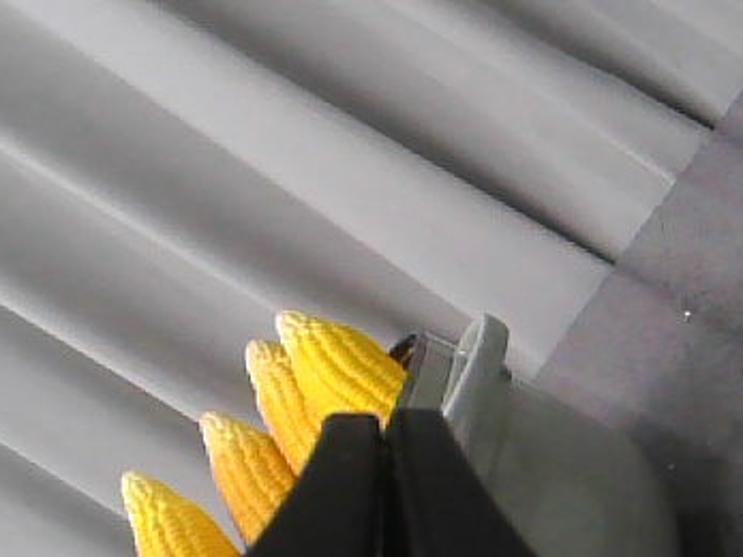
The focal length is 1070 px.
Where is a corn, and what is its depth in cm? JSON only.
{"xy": [187, 555], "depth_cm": 50.4}
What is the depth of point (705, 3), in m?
0.739
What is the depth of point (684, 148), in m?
0.768
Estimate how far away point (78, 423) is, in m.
0.946
